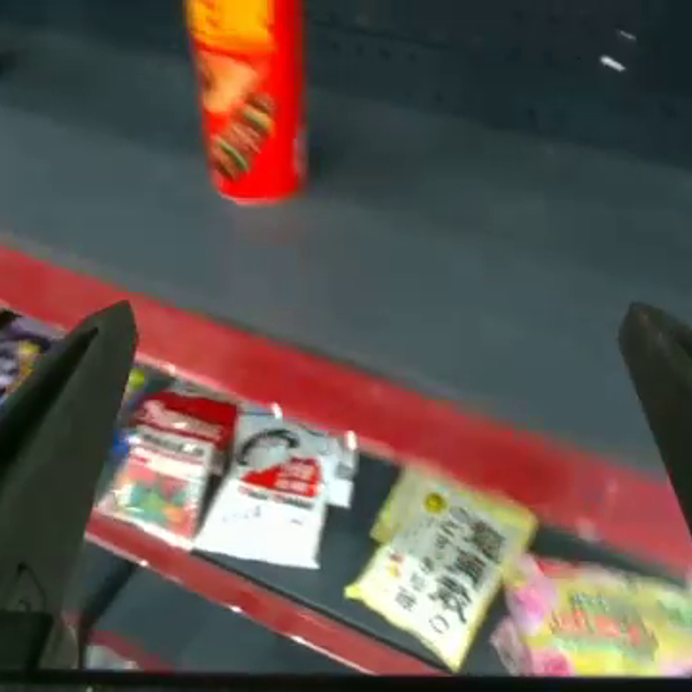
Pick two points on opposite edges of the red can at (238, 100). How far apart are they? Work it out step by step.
Real size: about 6.3 cm
Edge pixels: (200, 102), (302, 99)
Size in pixels = sqrt((302 - 200)^2 + (102 - 99)^2) = 102 px
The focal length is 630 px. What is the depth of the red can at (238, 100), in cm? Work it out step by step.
Depth = focal length * real size / size in pixels = 630 * 6.3 / 102 = 38.9 cm
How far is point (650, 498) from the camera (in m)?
0.29
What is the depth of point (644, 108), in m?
0.47
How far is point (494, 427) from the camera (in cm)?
31.0
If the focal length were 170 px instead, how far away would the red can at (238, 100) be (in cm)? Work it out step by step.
Depth = focal length * real size / size in pixels = 170 * 6.3 / 102 = 10.5 cm
